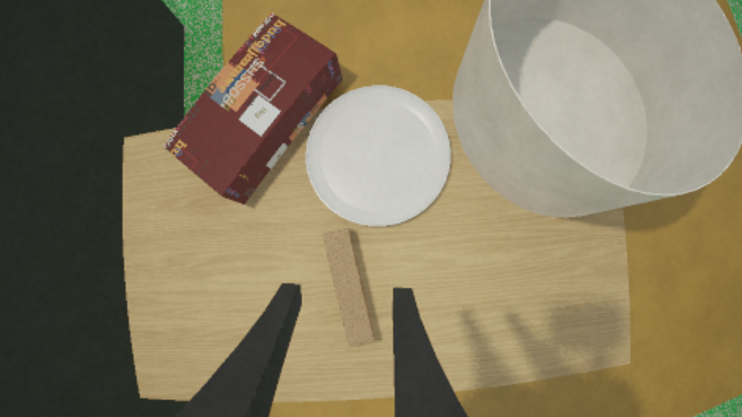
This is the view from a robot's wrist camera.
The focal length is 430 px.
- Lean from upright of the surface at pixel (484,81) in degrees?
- 0°
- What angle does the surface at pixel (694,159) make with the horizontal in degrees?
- 90°
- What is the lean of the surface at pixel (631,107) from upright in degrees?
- 90°
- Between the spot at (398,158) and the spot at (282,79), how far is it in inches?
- 5.4in
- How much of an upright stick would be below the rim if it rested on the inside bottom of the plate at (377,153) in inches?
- 0.3in
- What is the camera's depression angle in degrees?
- 83°
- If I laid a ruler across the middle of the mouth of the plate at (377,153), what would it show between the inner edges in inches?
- 5.5in
